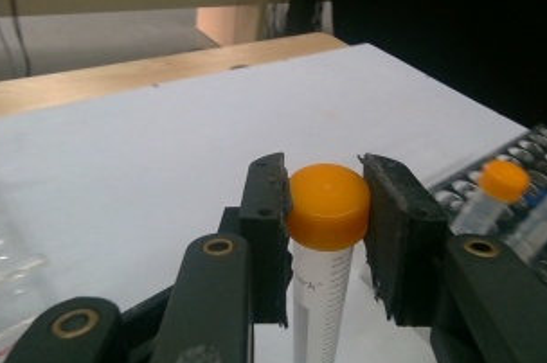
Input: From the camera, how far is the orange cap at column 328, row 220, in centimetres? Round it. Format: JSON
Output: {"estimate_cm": 9}
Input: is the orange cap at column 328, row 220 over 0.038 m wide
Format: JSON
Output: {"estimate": false}
